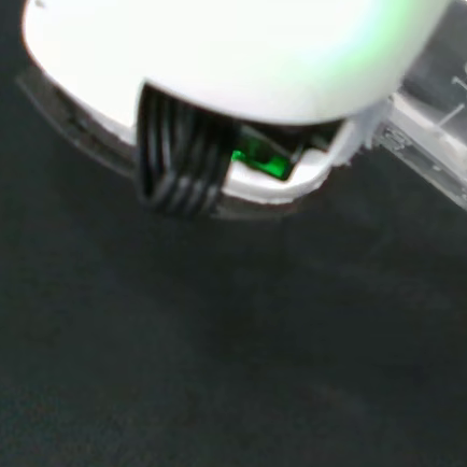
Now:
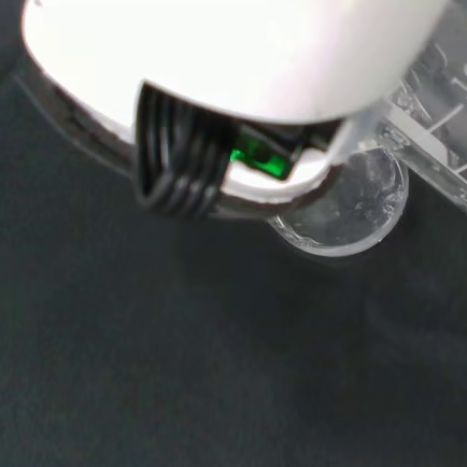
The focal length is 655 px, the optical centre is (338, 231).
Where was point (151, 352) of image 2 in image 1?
[27, 285]
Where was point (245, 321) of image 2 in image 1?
[147, 249]
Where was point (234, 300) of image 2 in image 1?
[133, 226]
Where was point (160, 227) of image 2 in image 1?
[41, 139]
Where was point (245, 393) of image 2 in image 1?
[146, 332]
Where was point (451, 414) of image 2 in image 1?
[387, 351]
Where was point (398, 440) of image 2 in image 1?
[327, 381]
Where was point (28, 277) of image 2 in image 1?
out of view
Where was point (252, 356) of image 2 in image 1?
[155, 290]
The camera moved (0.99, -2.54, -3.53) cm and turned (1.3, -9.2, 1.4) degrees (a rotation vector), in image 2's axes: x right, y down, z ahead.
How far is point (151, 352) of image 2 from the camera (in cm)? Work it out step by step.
Match in image 1: (27, 285)
Lens distortion: small
Corrected for the turn = (27, 285) rotated by (-1.3, 9.2, -1.4) degrees = (149, 302)
Disparity in y = 302 - 352 = -50 px
Pixels from centre = 302 - 231 = 71 px
Depth = (focal length * move down - pixels from centre * move ahead) / disparity = (655 * (-2.54) - 71 * (-3.53)) / (-50) = (-1663.7 - (-250.63)) / (-50) = -1413.07 / (-50) = 28.3 cm
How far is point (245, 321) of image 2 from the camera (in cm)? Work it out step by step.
Match in image 1: (147, 249)
Lens distortion: small
Corrected for the turn = (147, 249) rotated by (-1.3, 9.2, -1.4) degrees = (257, 266)
Disparity in y = 266 - 321 = -55 px
Pixels from centre = 266 - 231 = 35 px
Depth = (focal length * move down - pixels from centre * move ahead) / disparity = (655 * (-2.54) - 35 * (-3.53)) / (-55) = (-1663.7 - (-123.55)) / (-55) = -1540.15 / (-55) = 28.0 cm
